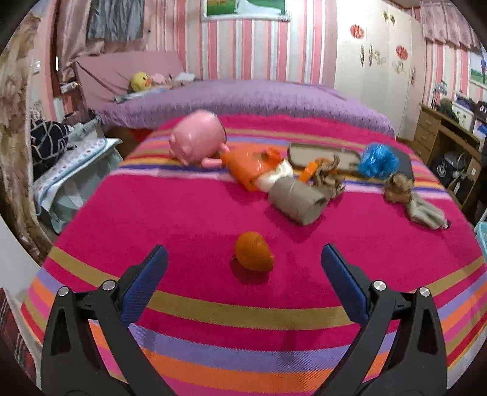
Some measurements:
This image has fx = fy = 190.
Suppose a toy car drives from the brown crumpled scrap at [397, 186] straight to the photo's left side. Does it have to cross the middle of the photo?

Yes

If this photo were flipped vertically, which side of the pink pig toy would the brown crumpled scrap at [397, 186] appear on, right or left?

Right

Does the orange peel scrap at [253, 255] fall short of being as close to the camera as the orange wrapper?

No

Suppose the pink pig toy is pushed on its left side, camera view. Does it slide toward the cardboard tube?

Yes

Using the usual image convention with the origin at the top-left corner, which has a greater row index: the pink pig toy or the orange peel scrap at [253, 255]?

The orange peel scrap

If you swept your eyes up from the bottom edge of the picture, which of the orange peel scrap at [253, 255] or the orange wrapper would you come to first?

The orange peel scrap

